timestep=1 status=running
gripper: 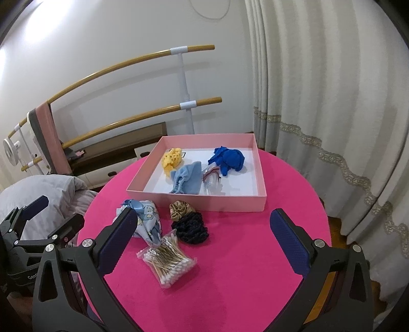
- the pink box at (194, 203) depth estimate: 30 centimeters.
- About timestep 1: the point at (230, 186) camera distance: 35 centimeters.
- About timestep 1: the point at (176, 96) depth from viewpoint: 145 centimeters.
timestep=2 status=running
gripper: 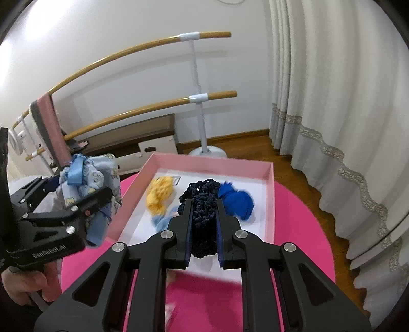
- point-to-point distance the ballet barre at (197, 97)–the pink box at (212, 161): 84 centimeters.
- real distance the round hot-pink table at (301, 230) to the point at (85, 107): 179 centimeters.
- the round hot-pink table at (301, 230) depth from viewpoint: 24 centimeters.
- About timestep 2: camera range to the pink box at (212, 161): 36 centimeters.
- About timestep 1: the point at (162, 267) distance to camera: 20 centimeters.
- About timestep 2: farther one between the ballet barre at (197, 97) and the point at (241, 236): The ballet barre at (197, 97).
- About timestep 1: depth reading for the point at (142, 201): 29 centimeters.
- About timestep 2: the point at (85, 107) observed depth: 117 centimeters.
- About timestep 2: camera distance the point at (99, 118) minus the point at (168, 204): 98 centimeters.
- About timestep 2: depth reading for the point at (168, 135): 121 centimeters.
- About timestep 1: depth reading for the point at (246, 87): 159 centimeters.
